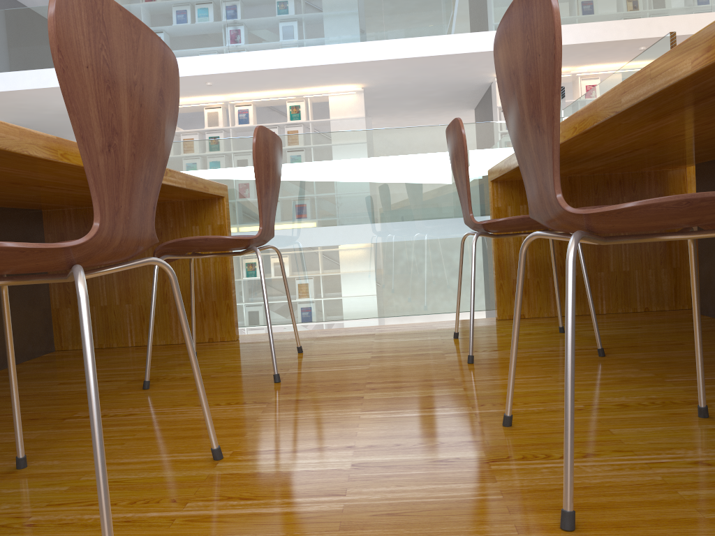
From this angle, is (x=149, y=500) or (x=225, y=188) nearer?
(x=149, y=500)

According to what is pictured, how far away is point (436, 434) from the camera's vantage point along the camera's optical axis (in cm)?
115

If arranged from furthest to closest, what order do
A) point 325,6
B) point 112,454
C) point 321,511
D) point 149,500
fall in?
point 325,6 → point 112,454 → point 149,500 → point 321,511

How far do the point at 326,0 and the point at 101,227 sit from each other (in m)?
7.02

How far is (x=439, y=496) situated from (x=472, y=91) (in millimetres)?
8679

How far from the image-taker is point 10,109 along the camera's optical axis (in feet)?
26.9

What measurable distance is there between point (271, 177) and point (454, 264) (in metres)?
1.02

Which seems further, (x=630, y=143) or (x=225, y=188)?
(x=225, y=188)

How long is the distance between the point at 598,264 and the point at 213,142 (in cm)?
161

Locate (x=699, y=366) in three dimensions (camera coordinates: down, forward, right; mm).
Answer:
(178, 1126, 623)

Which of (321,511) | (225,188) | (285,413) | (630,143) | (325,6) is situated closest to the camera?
(321,511)

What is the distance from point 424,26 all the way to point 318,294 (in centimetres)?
546

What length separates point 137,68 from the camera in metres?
0.84

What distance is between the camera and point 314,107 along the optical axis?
10.5 m

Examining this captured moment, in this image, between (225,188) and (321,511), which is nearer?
(321,511)

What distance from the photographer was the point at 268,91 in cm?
816

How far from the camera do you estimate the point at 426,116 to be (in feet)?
35.2

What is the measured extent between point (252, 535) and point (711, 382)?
43.0 inches

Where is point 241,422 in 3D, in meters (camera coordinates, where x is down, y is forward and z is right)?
(0.33, 1.31, -0.25)

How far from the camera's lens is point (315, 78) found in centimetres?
764

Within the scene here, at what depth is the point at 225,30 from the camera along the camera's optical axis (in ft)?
23.6

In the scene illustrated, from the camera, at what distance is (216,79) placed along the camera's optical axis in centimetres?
737

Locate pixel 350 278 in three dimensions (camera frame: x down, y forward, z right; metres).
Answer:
(0.04, 2.52, -0.03)
